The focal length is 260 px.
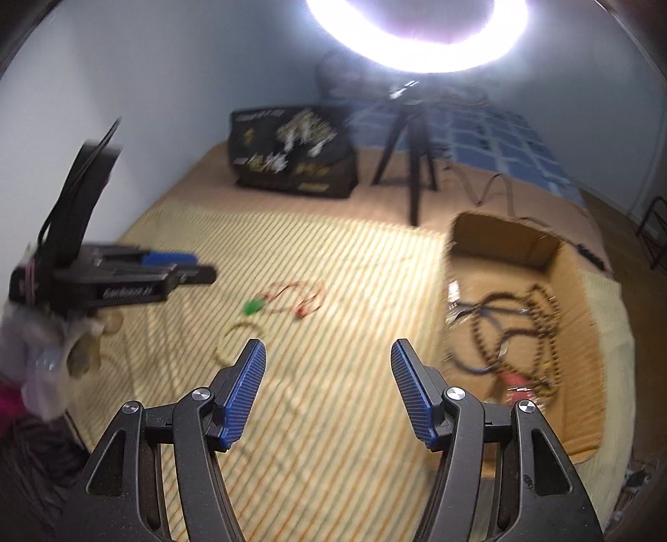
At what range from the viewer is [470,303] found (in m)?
0.25

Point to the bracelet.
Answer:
[234,340]

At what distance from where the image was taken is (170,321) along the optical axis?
11.24 inches

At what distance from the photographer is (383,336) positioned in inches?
9.73

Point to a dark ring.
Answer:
(479, 333)

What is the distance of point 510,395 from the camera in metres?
0.14

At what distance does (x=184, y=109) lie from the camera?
471 mm

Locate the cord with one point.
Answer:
[298, 298]

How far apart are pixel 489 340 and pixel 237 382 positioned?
24.4 cm

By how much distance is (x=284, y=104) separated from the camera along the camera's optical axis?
811mm

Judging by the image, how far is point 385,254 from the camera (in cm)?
31.5

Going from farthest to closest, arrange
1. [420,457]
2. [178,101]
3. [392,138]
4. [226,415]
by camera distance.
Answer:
1. [178,101]
2. [392,138]
3. [420,457]
4. [226,415]

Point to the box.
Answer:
(579, 333)

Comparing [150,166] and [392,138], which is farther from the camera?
[150,166]

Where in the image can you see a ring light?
(417, 37)

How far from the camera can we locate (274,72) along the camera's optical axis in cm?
68.8

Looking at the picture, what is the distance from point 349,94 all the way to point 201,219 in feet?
3.06

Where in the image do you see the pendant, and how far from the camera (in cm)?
(252, 307), 28.6 cm

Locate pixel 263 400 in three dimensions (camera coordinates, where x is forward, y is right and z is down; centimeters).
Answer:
(21.9, -6.1, 11.7)

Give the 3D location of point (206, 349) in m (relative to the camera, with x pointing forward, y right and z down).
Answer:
(0.258, -0.137, 0.081)

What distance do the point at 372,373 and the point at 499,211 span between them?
350 mm

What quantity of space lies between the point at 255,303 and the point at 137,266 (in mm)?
154

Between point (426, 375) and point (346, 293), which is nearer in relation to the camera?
point (426, 375)
